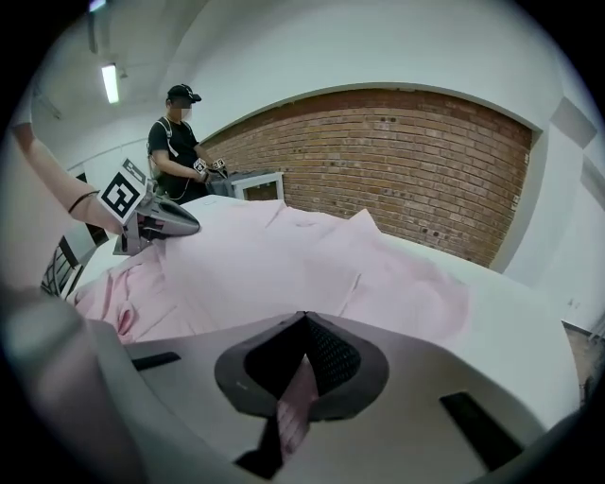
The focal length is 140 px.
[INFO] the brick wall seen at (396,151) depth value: 79.8 centimetres
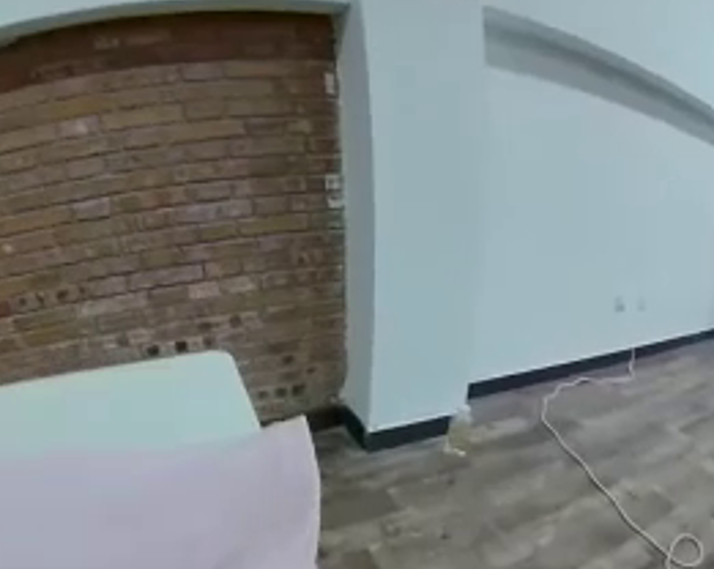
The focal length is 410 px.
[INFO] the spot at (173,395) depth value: 26.8 centimetres
